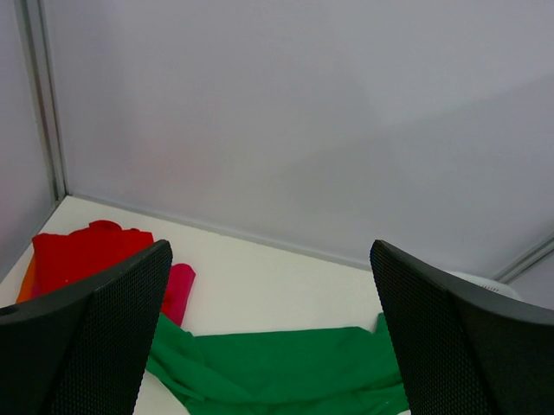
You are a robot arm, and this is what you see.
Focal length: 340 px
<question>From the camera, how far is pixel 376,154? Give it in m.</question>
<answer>About 0.699 metres.</answer>
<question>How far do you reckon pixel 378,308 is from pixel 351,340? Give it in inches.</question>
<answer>About 5.6 inches.</answer>
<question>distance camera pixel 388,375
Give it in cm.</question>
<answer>About 69.0 centimetres.</answer>
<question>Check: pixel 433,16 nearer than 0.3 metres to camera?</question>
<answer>No.</answer>
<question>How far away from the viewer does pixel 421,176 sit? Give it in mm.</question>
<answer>About 734 millimetres.</answer>
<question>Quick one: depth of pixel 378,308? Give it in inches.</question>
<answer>About 33.4 inches.</answer>
